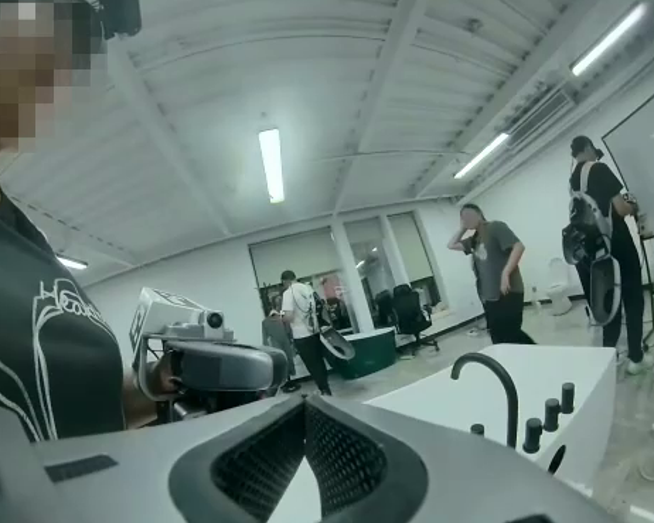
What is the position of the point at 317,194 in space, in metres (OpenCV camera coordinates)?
(-0.131, -1.002, 3.181)

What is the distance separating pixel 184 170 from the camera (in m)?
1.662

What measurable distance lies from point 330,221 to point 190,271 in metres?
2.495

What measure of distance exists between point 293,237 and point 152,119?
2669 millimetres

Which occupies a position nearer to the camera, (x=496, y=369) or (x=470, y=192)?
(x=496, y=369)

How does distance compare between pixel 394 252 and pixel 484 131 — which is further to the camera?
pixel 394 252

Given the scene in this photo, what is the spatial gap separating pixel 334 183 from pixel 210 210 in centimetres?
171.8

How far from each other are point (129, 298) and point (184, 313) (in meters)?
4.116

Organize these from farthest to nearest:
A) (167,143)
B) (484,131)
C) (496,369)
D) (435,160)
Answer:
(435,160) > (484,131) > (167,143) > (496,369)

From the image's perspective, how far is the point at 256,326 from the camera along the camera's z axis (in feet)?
10.040

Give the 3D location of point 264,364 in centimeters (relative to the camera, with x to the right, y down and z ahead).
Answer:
(-3.5, 5.7, 10.7)

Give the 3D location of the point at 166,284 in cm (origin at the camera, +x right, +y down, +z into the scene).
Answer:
(-261.2, 31.2, 294.1)

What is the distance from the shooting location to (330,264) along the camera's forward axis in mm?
3626

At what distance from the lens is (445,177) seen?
3498 mm

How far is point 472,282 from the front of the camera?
3767 mm

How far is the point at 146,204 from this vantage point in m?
1.970

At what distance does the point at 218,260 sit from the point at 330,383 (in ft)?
8.413

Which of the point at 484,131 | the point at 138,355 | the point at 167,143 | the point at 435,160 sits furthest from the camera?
the point at 435,160

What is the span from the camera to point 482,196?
375.2cm

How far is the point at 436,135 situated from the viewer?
8.192ft

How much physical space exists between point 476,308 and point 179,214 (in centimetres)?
516.0

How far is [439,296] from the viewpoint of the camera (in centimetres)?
377.2

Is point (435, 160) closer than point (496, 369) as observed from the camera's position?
No
